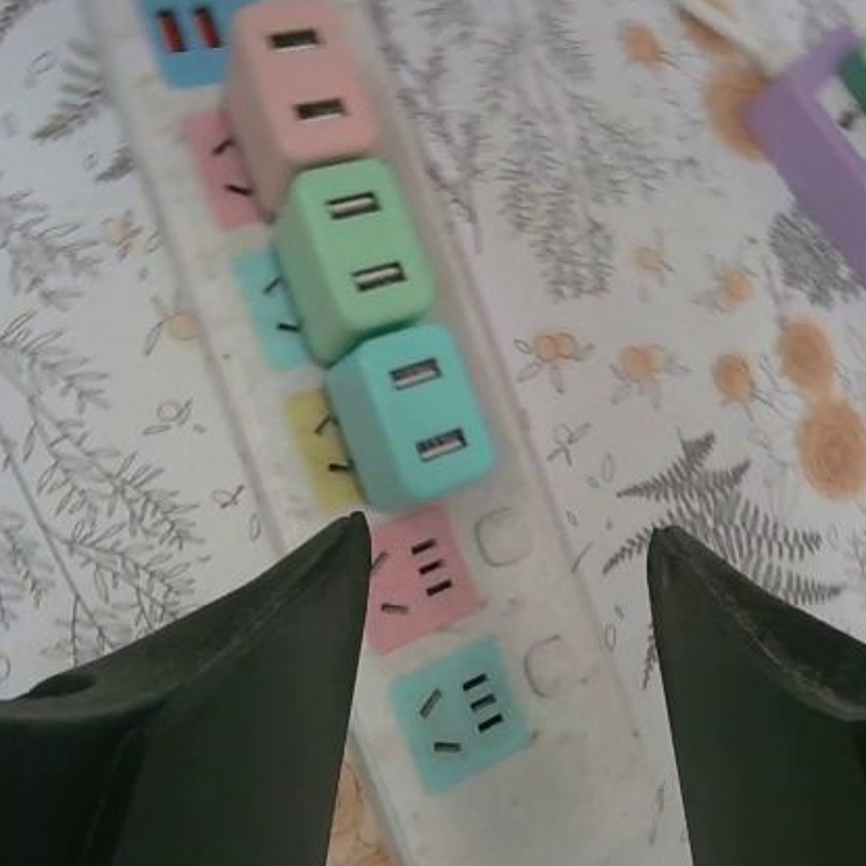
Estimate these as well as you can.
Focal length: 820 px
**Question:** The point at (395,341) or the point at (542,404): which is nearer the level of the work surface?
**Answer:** the point at (542,404)

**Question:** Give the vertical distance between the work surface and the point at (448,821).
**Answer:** approx. 3.1cm

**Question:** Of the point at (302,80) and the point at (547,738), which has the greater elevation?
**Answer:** the point at (302,80)

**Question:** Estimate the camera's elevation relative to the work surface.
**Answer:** approx. 26.1cm

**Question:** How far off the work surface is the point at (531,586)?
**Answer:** approx. 3.1cm

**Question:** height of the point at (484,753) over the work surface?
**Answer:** approx. 3.1cm

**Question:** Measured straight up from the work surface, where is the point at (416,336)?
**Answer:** approx. 7.5cm

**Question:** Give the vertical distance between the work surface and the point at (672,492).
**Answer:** approx. 0.0cm

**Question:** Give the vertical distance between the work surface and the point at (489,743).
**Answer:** approx. 3.1cm

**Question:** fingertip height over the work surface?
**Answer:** approx. 12.1cm

